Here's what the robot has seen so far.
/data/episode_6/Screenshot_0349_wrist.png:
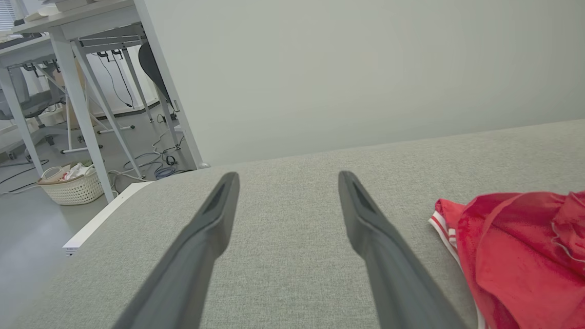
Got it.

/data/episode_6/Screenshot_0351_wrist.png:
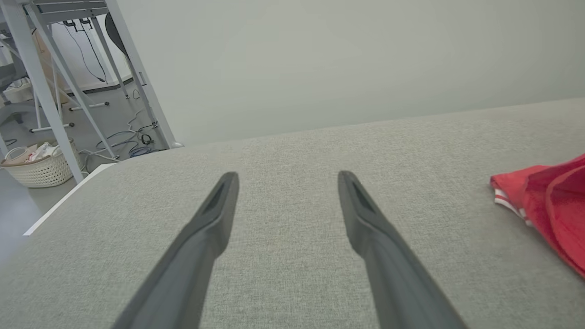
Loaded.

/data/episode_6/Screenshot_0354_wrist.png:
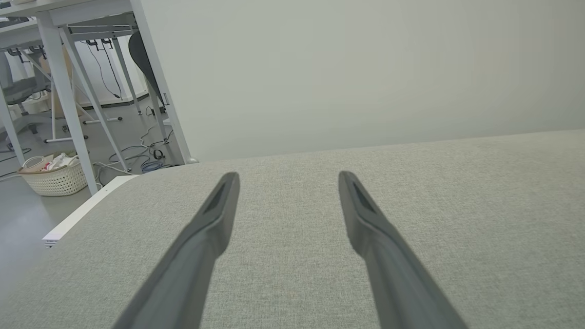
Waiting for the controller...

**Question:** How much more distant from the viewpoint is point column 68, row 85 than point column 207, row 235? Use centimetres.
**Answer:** 81.8

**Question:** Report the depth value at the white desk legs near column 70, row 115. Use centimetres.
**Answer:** 93.5

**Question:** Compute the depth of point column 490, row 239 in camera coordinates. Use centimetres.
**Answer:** 26.5

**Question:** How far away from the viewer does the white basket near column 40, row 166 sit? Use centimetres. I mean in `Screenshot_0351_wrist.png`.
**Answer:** 109.8

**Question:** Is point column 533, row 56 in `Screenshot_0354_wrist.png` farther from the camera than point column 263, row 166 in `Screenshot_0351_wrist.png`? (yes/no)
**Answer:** yes

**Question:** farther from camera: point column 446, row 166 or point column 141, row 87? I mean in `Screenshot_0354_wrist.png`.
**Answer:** point column 141, row 87

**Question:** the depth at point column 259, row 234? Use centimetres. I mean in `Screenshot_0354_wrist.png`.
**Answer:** 30.3

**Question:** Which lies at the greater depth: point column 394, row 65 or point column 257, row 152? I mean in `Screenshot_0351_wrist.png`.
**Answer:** point column 394, row 65

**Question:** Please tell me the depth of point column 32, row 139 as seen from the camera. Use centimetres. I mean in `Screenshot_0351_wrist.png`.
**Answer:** 185.7

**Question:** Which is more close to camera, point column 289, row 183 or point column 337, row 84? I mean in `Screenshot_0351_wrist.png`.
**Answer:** point column 289, row 183

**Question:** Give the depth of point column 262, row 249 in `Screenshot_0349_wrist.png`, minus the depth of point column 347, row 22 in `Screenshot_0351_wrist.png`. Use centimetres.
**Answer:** -25.2

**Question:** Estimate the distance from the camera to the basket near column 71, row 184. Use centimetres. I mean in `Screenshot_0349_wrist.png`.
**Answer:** 120.9

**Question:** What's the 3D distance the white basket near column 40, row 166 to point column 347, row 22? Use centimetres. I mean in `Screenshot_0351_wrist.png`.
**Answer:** 147.2

